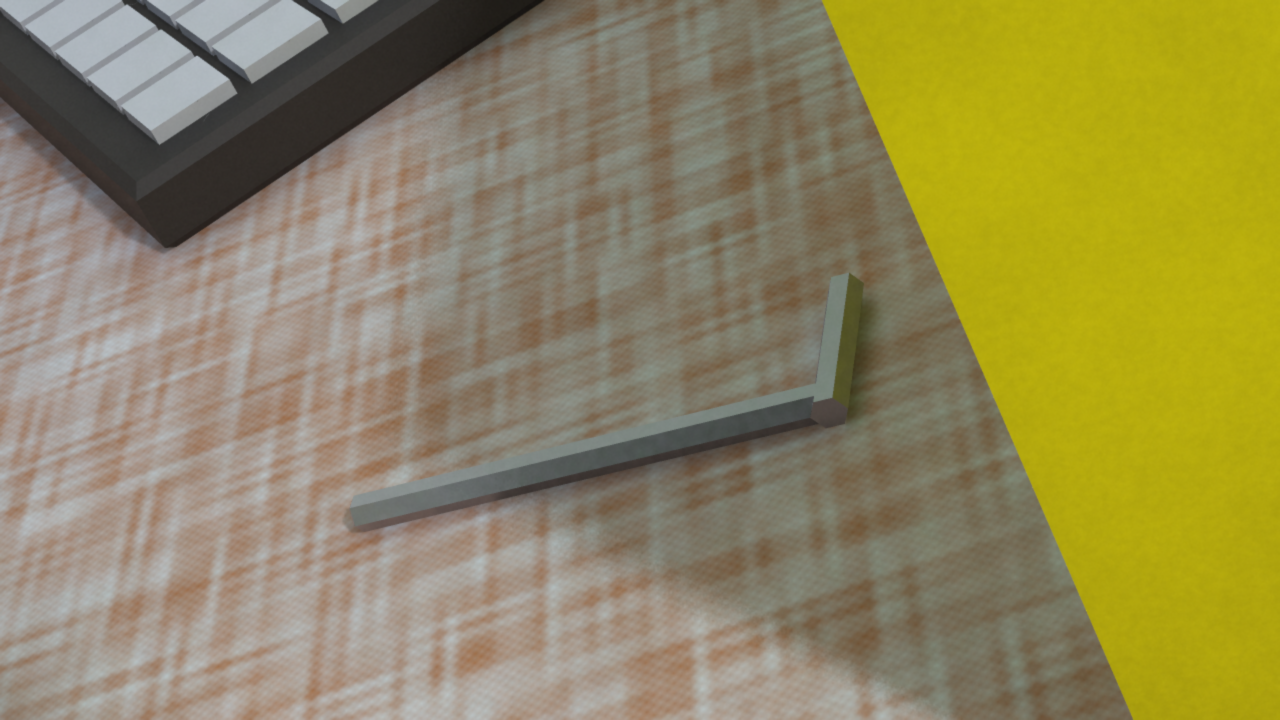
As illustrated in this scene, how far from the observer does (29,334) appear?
1.594 feet

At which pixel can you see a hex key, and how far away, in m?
(642,439), 0.381 m

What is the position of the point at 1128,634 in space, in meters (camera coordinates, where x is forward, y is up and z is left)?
(0.280, -0.027, -0.047)

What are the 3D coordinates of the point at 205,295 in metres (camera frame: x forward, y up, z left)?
(0.471, 0.011, 0.071)

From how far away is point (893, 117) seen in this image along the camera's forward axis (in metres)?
0.246

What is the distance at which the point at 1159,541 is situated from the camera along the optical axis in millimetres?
273

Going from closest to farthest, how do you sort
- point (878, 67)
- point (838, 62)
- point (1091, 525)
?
point (878, 67) → point (1091, 525) → point (838, 62)

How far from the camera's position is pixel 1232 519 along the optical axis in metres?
0.271

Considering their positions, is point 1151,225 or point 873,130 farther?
point 873,130

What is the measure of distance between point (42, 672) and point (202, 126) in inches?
4.68

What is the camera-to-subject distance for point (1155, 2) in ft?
0.787

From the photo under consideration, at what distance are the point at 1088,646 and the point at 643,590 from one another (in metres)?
0.064

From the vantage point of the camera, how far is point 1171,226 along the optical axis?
0.253m

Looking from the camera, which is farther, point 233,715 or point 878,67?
point 233,715

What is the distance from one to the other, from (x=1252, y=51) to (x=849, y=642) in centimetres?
11.7

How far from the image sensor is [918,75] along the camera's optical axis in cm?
24.4

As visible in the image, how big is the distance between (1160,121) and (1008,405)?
0.032 metres

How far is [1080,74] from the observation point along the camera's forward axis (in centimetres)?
24.4
